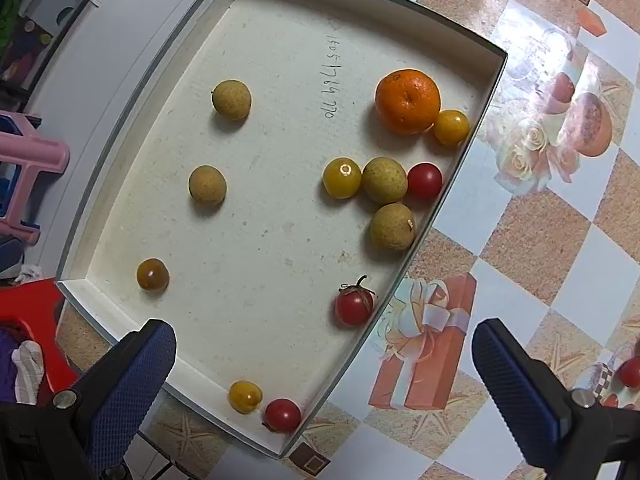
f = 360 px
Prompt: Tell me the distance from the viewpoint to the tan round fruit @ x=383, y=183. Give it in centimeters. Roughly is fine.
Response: 20

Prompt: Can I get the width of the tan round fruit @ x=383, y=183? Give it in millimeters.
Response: 26

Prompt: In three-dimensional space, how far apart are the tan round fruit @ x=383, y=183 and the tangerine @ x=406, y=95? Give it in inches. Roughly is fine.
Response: 2

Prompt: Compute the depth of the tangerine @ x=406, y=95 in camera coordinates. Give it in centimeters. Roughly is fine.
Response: 19

